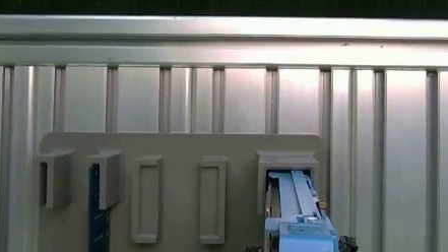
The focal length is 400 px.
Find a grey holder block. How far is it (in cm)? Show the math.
Location: (213, 166)
Opposite edges: (213, 156), (213, 244)
Span in the image = 244 - 156 = 88 px
Real span ≈ 6.0 cm
Depth = focal length · real span / span in the image = 400 · 6.0 / 88 = 27.3 cm
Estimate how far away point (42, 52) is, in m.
0.297
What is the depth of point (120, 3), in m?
1.092
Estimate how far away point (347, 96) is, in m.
0.299
